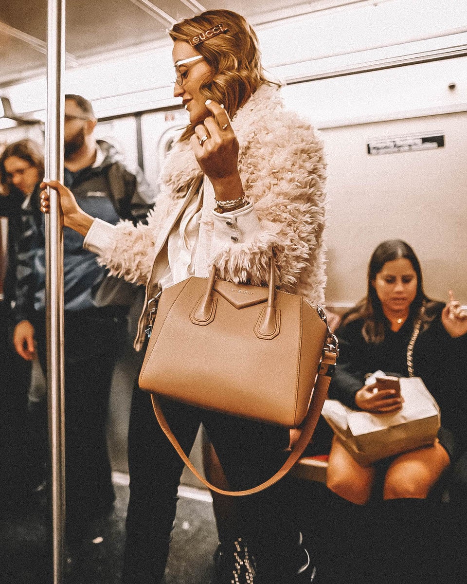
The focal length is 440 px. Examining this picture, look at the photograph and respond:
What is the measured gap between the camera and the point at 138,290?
92.3 inches

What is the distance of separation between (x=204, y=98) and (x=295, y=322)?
673mm

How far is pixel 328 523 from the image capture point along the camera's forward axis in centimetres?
201

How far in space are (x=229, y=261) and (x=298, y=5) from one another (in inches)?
43.6

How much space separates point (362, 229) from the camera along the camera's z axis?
6.36 ft

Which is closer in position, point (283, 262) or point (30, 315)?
point (283, 262)

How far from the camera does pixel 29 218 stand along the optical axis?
94.7 inches

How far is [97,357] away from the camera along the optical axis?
2.33m

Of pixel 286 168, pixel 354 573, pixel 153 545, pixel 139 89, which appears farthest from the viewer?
pixel 139 89

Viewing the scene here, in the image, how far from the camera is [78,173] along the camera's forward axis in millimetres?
2227

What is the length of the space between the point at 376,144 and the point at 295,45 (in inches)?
20.4

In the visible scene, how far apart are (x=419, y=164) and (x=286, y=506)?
1407 mm

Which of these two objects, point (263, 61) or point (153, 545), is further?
point (263, 61)

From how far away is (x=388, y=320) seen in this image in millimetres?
1881

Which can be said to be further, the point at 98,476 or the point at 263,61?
the point at 98,476

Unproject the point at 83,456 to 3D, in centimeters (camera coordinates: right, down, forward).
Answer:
(-79, 86, 229)

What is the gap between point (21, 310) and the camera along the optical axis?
7.68 ft

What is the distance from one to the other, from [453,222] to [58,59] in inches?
61.6

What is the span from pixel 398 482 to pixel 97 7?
213 centimetres

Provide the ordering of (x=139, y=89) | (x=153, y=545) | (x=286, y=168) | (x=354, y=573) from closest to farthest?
(x=286, y=168), (x=153, y=545), (x=354, y=573), (x=139, y=89)

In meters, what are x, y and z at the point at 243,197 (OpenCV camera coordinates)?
(0.02, -0.22, 1.03)

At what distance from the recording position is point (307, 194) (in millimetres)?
1075

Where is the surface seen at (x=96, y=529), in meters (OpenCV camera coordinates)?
(-0.65, 1.12, 2.06)
